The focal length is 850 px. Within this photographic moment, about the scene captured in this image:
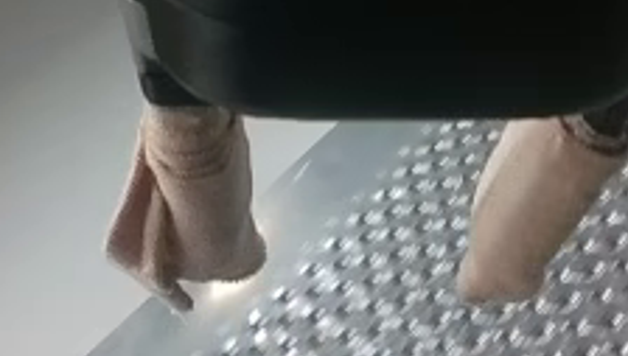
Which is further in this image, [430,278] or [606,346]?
[430,278]

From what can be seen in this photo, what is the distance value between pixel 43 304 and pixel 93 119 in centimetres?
45.1

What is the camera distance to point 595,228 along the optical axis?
396 mm

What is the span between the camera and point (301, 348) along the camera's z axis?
0.386m

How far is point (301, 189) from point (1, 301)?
1.097 meters

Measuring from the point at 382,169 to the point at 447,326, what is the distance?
108mm

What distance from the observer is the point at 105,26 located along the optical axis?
194.1 cm

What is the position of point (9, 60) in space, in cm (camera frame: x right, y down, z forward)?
(-68.2, -26.4, 192.8)

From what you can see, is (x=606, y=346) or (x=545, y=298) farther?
(x=545, y=298)

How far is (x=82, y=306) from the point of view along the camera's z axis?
136.3cm

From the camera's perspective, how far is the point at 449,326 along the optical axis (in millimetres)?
376

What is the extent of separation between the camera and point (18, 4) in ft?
6.908

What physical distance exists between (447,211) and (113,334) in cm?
17.6

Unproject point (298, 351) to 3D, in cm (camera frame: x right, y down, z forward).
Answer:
(-0.7, 7.9, 38.6)

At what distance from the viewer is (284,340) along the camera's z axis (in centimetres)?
39.2

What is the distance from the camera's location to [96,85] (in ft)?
5.847

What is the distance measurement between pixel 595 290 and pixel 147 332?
21.1 cm

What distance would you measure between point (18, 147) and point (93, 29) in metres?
0.385

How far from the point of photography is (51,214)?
60.23 inches

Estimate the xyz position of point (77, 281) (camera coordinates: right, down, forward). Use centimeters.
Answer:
(-39.1, 17.1, 140.5)
